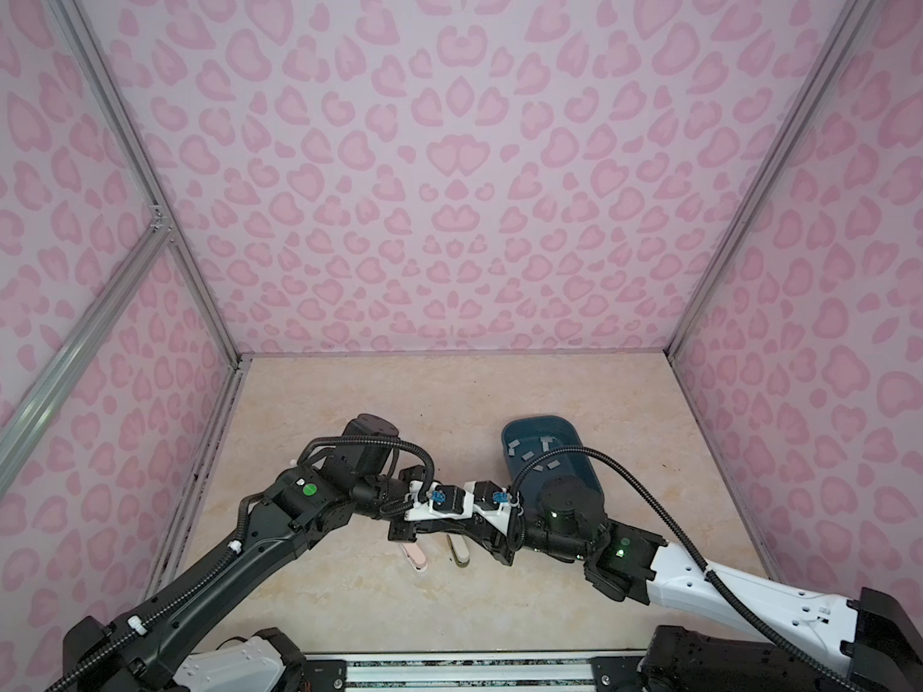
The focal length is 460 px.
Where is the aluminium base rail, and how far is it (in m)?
(626, 686), 0.744 m
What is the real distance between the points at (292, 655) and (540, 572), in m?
0.459
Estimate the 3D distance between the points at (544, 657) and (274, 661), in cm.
44.3
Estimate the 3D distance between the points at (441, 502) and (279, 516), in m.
0.185
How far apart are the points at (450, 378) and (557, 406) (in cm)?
27.5
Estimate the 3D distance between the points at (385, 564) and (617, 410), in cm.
65.2
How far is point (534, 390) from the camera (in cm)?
115.8
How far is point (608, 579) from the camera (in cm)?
55.7
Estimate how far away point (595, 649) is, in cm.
79.2
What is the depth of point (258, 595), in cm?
84.5
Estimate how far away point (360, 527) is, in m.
0.929
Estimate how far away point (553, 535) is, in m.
0.610
